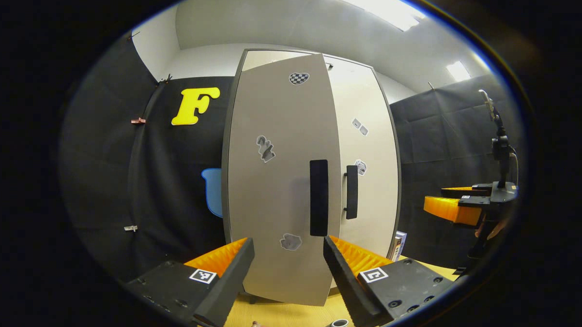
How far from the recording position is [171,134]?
715 mm

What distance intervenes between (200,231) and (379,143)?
40.27 inches

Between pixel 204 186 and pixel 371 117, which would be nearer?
pixel 371 117

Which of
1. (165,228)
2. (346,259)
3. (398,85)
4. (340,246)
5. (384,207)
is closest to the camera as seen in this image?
(346,259)

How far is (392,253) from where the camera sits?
483 mm

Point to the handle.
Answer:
(318,198)

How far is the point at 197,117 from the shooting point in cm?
79.5

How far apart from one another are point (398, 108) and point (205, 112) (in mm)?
1469

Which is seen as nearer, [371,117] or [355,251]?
[355,251]

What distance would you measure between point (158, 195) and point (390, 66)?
9.214ft

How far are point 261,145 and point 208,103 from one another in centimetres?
79.8

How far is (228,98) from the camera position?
87.6 cm

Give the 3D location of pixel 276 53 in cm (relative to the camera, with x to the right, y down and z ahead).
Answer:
(-5.2, -48.7, 45.7)

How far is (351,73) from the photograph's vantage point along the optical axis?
0.469 metres

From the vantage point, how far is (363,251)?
0.098 m

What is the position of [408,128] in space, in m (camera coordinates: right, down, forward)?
(0.939, -0.323, 0.950)

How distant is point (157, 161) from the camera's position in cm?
65.8

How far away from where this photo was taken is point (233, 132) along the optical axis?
35.7cm
